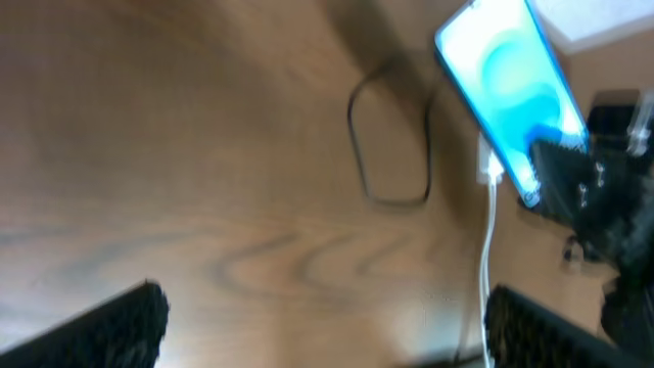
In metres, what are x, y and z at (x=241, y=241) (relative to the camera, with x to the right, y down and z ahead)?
(-0.090, 0.059, 0.340)

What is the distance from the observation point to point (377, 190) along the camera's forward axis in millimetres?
456

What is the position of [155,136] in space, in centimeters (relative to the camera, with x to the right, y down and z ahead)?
(-15.4, -4.2, 29.3)

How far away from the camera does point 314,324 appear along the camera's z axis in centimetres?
39.2

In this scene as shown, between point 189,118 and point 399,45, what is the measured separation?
0.33m

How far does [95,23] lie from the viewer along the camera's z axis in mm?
268

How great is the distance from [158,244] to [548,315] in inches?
11.78

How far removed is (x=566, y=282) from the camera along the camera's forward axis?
829mm

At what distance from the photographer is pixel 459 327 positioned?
1.872 ft

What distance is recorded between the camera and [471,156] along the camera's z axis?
60.0 cm

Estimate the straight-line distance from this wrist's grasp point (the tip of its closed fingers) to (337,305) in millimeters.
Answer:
339

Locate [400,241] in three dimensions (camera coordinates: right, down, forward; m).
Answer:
(0.102, 0.083, 0.482)

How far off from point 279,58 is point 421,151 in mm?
261

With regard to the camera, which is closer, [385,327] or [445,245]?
[385,327]

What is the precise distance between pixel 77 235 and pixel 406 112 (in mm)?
418

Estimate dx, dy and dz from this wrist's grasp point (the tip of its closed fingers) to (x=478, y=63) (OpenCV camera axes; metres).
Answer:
(0.119, -0.129, 0.166)

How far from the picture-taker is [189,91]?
311 millimetres

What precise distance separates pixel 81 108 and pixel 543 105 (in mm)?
371

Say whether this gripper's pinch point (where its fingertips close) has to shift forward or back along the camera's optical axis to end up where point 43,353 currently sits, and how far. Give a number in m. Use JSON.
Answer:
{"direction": "back", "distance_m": 0.037}

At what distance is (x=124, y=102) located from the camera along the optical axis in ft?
0.92

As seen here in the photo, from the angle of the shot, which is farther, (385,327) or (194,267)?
(385,327)

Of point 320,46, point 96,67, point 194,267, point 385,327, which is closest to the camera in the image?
point 96,67

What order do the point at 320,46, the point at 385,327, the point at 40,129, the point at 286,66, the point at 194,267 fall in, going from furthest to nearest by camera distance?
the point at 385,327 > the point at 320,46 > the point at 286,66 > the point at 194,267 > the point at 40,129

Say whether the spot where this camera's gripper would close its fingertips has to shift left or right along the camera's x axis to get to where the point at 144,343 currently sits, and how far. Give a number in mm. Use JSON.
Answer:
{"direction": "left", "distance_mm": 47}

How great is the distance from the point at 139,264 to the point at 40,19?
0.20 metres

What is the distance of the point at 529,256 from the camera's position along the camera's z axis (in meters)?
0.73

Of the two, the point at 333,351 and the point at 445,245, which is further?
the point at 445,245
